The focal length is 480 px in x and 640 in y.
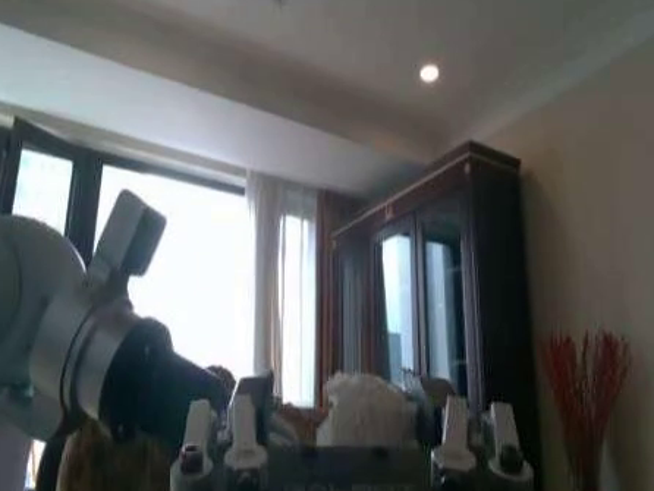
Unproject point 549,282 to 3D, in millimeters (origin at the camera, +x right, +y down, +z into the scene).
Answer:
(1234, 152, 2699)

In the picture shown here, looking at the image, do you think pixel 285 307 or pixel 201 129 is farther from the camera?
pixel 285 307

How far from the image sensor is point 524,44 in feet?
9.208

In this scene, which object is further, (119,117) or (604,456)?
(119,117)

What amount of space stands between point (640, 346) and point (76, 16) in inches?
122.30

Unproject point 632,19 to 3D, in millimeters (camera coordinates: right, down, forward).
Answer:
(1544, -858, 2441)

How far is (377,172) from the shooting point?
369.0 cm

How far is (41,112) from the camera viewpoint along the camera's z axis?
311.7 cm

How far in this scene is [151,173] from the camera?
3813 millimetres

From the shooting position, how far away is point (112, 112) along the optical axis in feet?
10.140

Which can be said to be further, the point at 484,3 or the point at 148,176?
the point at 148,176

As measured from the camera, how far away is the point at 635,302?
7.491 feet

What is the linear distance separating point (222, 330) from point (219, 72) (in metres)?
1.654

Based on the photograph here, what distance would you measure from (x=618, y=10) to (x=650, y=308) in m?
1.154

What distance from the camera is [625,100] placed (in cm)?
243.2

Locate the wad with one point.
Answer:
(368, 409)

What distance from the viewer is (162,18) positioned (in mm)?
2675

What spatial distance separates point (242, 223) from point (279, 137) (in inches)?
39.07
